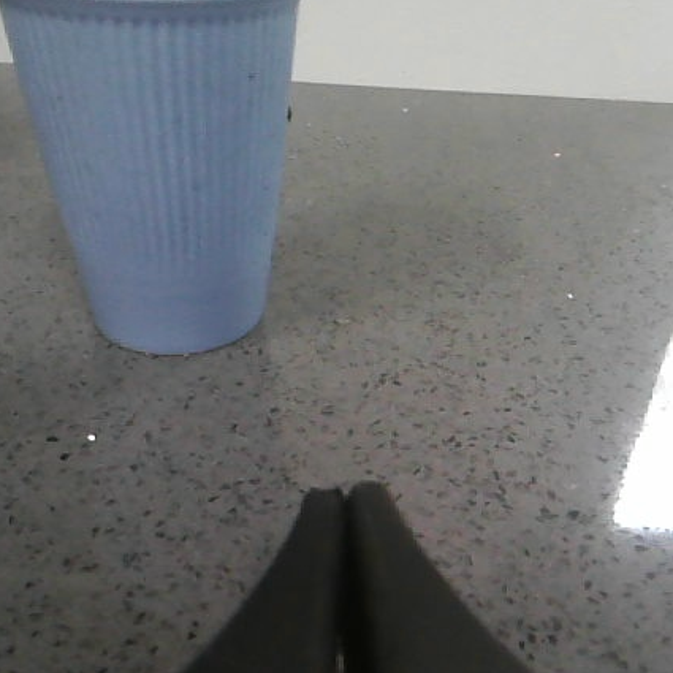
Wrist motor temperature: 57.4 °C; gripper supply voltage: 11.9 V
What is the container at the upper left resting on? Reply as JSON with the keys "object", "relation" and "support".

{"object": "blue cup", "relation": "on", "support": "speckled grey surface"}

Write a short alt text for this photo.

A blue cup stands on a shiny grey surface, with a dark gripper at the bottom of the view.

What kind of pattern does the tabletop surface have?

Dark and light speckles

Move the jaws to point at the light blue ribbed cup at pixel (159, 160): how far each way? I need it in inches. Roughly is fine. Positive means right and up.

-2, 2

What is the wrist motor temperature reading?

57.4 °C

